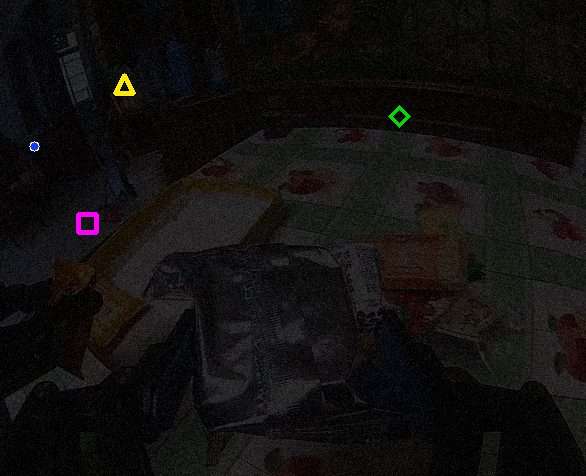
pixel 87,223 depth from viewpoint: 2.14 m
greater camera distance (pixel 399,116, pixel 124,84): Pixel 124,84
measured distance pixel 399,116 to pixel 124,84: 1.69 m
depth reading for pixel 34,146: 3.15 m
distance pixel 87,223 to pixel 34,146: 2.67 m
